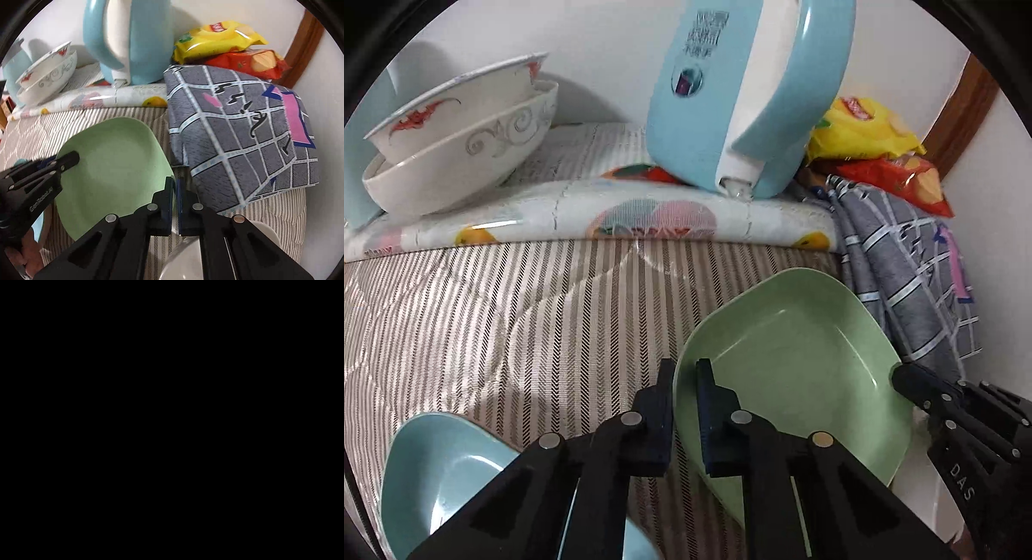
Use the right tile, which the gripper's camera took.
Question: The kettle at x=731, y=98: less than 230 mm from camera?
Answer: yes

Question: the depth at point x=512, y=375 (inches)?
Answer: around 4.6 in

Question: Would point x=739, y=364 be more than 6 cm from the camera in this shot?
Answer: yes

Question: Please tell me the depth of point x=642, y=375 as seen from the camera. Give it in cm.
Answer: around 13.2 cm

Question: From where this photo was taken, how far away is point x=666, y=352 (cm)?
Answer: around 14.1 cm

